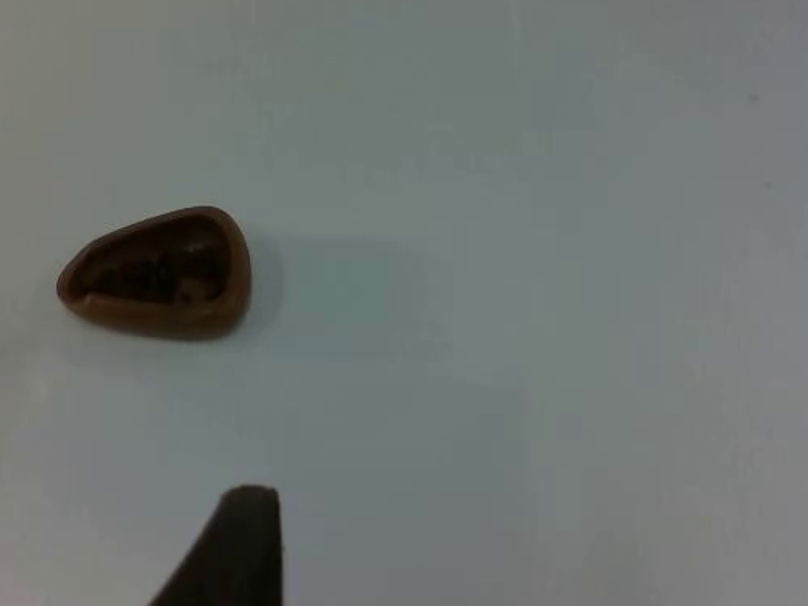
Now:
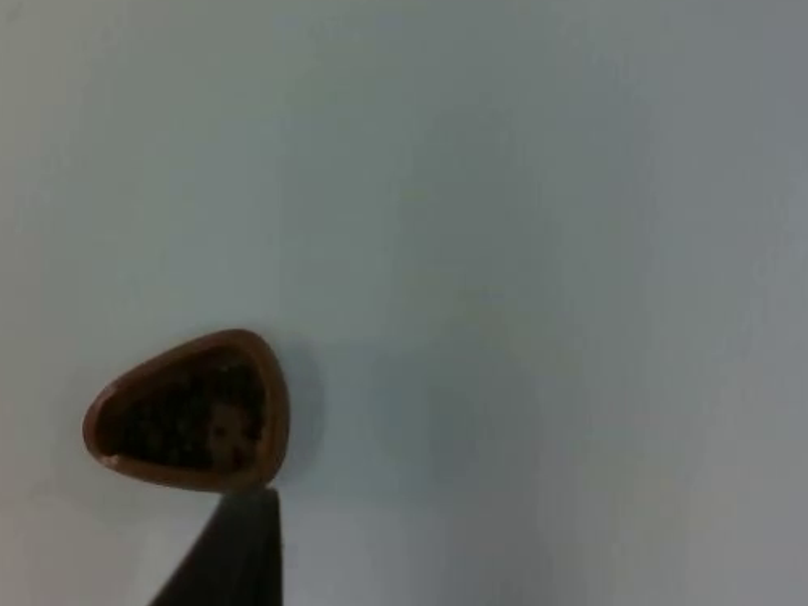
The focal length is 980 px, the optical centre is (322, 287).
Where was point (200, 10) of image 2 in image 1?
[190, 24]
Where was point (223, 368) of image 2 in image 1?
[192, 246]
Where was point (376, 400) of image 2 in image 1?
[331, 279]
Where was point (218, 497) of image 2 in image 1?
[176, 346]
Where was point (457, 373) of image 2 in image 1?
[405, 261]
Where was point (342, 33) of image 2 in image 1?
[309, 41]
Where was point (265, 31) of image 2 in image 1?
[244, 38]
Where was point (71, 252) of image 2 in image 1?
[60, 172]
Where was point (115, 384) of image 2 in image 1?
[91, 244]
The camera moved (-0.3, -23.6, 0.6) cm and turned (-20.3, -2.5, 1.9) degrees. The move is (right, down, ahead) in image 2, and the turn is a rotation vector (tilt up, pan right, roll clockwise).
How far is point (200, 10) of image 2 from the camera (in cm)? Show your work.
Same point in image 1: (190, 24)
Lens distortion: small
Without the rotation = (190, 24) rotated by (20.3, 2.5, -1.9) degrees = (197, -399)
Parallax in y = -399 - 10 = -409 px
Pixels from centre = -399 - 287 = -686 px
Depth = (focal length * move down - pixels from centre * move ahead) / parallax = (980 * (-23.6) - (-686) * 0.6) / (-409) = (-23128 - (-411.6)) / (-409) = -22716.4 / (-409) = 55.5 cm
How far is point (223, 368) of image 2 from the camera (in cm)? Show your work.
Same point in image 1: (192, 246)
Lens distortion: small
Without the rotation = (192, 246) rotated by (20.3, 2.5, -1.9) degrees = (219, -117)
Parallax in y = -117 - 368 = -485 px
Pixels from centre = -117 - 287 = -404 px
Depth = (focal length * move down - pixels from centre * move ahead) / parallax = (980 * (-23.6) - (-404) * 0.6) / (-485) = (-23128 - (-242.4)) / (-485) = -22885.6 / (-485) = 47.2 cm
